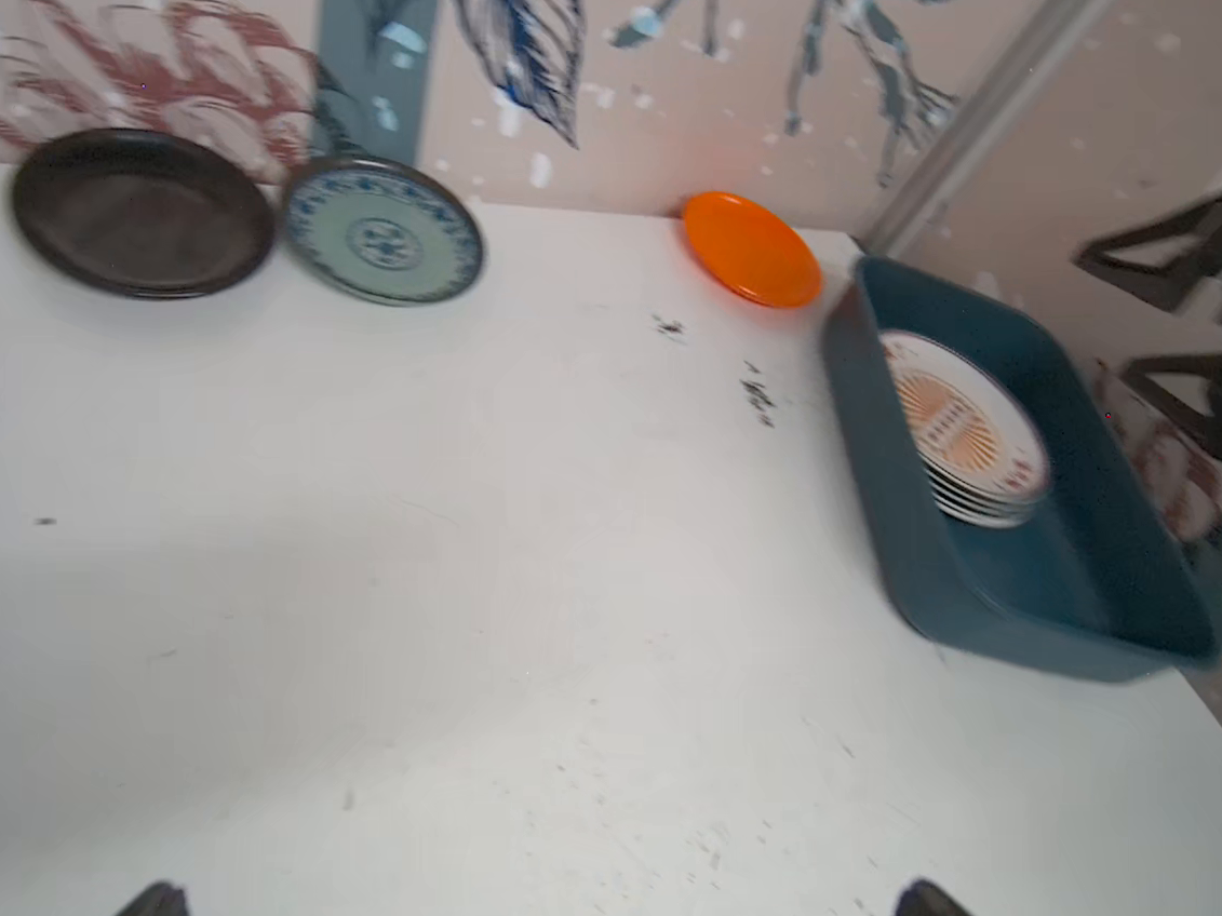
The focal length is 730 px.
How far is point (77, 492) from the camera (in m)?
0.360
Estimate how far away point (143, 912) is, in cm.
8.6
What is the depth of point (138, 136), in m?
0.486
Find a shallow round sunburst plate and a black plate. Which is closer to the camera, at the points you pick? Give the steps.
Shallow round sunburst plate: at (378, 227), depth ≈ 54.8 cm
Black plate: at (141, 213), depth ≈ 46.6 cm
Depths: 46.6 < 54.8
Closer: black plate
